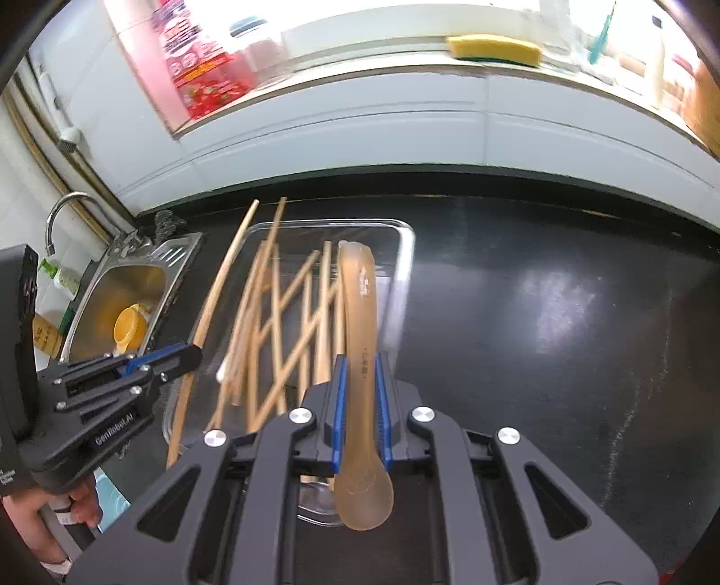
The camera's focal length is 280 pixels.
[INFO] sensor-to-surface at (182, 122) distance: 31.0 cm
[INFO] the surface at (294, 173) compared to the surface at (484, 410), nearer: the surface at (484, 410)
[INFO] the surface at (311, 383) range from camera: 23.6 cm
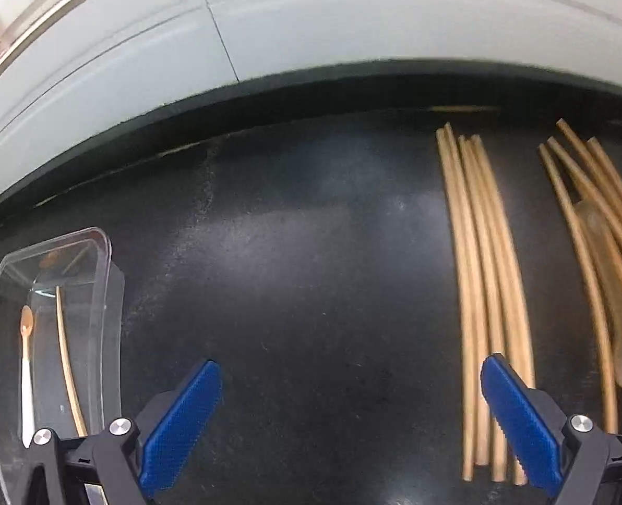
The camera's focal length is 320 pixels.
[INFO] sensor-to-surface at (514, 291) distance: 16.9 cm
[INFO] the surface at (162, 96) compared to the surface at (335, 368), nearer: the surface at (335, 368)
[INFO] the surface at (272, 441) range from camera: 16.5 cm
